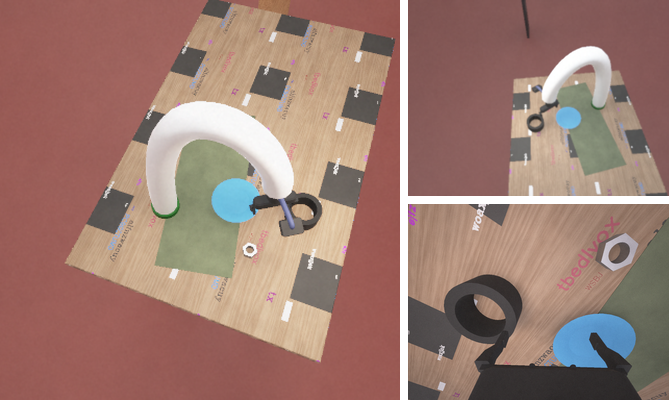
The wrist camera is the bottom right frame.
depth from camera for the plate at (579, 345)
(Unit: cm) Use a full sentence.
In this image, the depth of the plate at (579, 345) is roughly 23.6 cm.

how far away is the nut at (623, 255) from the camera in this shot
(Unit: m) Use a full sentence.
Along the camera's viewing axis, the nut at (623, 255) is 0.150 m out.

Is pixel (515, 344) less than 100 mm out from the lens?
no

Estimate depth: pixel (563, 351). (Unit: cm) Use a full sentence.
The distance between the lens and pixel (563, 351) is 23.8 cm.

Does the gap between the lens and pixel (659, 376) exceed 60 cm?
no

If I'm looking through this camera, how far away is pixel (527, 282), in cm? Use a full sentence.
In this image, the depth of pixel (527, 282) is roughly 18.7 cm.

